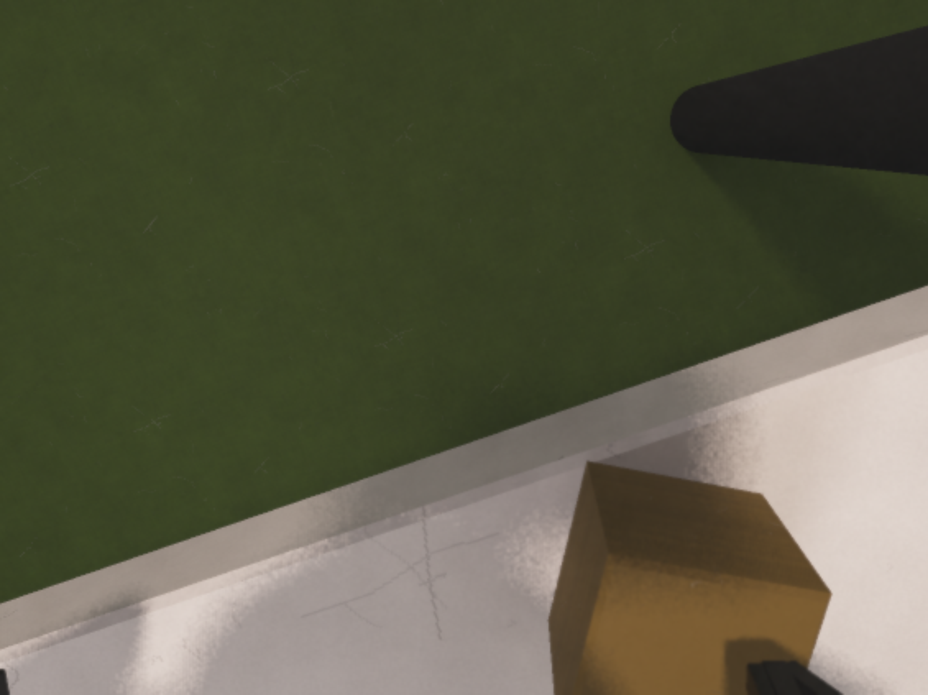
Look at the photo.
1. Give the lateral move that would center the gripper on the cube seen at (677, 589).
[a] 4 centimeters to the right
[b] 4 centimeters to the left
[a]
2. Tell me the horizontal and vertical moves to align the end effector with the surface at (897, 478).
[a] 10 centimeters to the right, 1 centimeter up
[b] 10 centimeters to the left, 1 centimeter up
[a]
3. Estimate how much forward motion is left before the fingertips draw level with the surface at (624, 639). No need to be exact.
1 centimeter
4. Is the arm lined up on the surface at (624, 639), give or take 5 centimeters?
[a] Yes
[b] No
[a]
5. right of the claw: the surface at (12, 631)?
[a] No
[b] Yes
[a]
